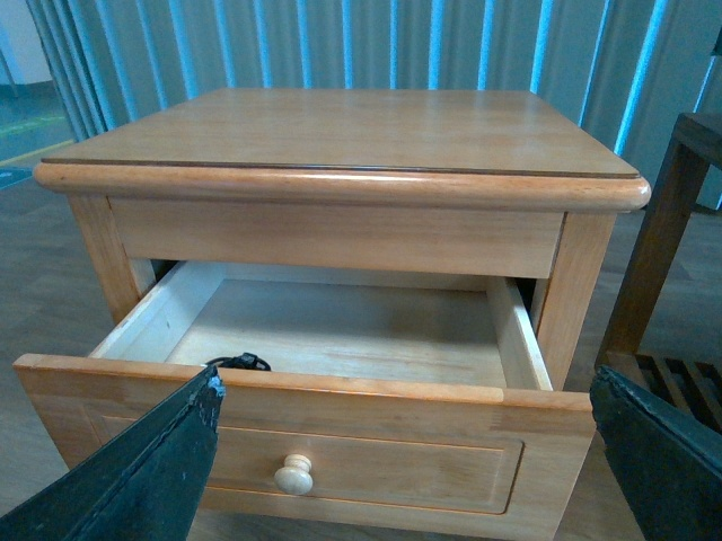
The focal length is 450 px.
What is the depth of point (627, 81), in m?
1.395
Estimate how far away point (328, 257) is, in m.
0.376
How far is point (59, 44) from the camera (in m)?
1.641
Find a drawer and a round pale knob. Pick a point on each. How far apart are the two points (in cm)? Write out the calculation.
Drawer: at (407, 383), depth ≈ 27.0 cm
Round pale knob: at (295, 479), depth ≈ 28.6 cm
Difference in the image plane ≈ 9.6 cm
Depth difference = 28.6 − 27.0 = 1.6 cm
Straight-line distance = √(difference in the image plane² + depth difference²) = √(9.6² + 1.6²) = 9.7 cm
